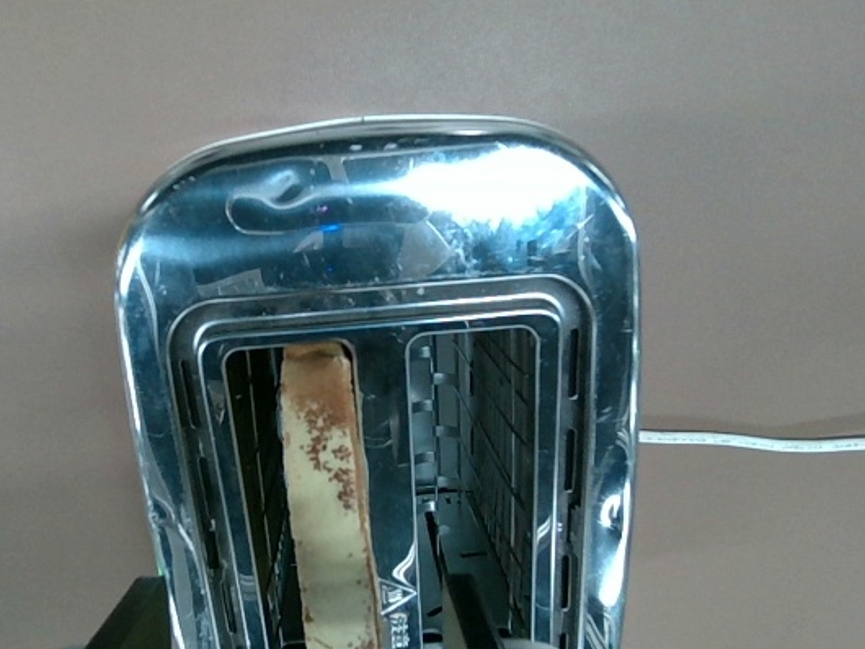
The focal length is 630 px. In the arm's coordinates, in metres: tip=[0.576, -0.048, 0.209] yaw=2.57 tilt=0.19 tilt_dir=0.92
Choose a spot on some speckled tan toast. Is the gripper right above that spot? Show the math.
Speckled tan toast: pixel (328, 522)
Going straight down, the gripper lands at: (305, 592)
Gap right in the image ≈ 0.007 m
Gap up in the image ≈ 0.021 m
Image right, in the arm's axes = (cos(yaw), sin(yaw)) = (cos(2.57), sin(2.57)) = (-0.841, 0.541)
Image up, in the arm's axes = (-sin(yaw), cos(yaw)) = (-0.541, -0.841)
Move = gap right × image right + gap up × image up = 0.007 × (-0.841, 0.541) + 0.021 × (-0.541, -0.841) = (-0.017, -0.014) m
New position = tip + move = (0.576, -0.048) + (-0.017, -0.014) = (0.559, -0.062) m
Distance to move = √((-0.017)² + (-0.014)²) = 0.022 m
Lined up (within 0.02 m)? 0.022 ≥ 0.02, so no
